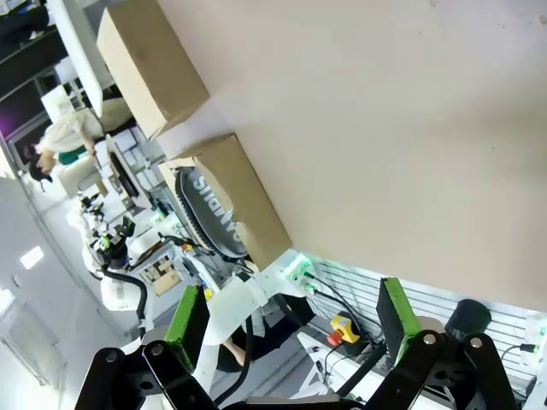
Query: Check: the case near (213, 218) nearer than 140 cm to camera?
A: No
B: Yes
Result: B: Yes
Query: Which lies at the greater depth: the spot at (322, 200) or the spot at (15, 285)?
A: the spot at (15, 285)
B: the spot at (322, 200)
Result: A: the spot at (15, 285)
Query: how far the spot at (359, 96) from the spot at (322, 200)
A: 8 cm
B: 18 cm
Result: B: 18 cm
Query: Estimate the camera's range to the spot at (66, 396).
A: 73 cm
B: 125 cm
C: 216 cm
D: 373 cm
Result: C: 216 cm
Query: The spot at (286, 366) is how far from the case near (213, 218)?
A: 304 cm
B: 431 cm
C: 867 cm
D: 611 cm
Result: B: 431 cm
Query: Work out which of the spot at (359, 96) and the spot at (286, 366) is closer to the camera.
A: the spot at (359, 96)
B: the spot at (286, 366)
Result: A: the spot at (359, 96)
